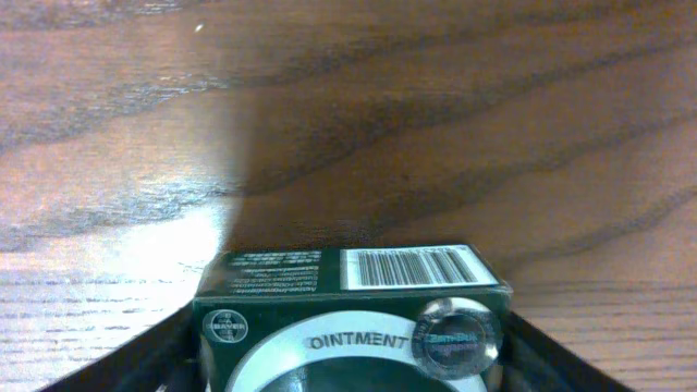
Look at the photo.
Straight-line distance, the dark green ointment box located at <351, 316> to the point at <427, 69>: 55 millimetres.
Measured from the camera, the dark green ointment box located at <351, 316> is 70 millimetres away.
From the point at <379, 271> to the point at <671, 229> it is 75 millimetres.
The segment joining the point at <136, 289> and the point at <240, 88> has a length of 62 millimetres.
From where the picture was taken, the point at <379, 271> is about 78 millimetres away.
